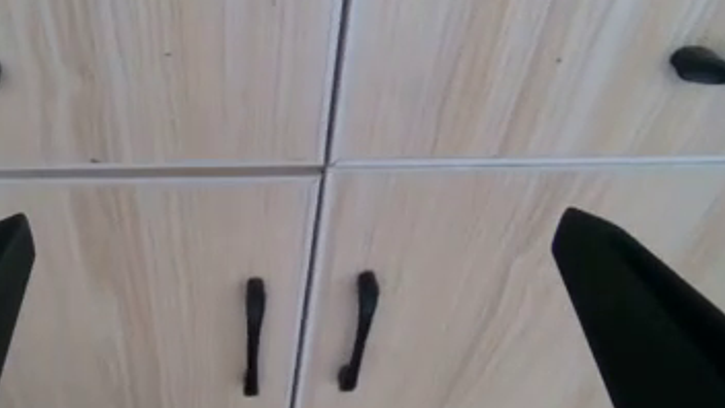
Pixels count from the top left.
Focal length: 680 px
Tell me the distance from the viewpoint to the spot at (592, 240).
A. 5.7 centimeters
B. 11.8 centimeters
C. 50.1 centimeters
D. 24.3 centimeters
B.

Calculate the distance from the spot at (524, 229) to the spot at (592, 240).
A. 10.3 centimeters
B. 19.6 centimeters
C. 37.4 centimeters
C.

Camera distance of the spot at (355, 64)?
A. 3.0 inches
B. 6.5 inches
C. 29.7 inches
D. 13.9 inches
D.

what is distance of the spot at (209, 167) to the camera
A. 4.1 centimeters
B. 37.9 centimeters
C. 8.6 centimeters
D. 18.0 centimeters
B.

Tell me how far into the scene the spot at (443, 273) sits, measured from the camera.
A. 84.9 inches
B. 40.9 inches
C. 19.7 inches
C.

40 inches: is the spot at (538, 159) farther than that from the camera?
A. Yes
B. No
B.

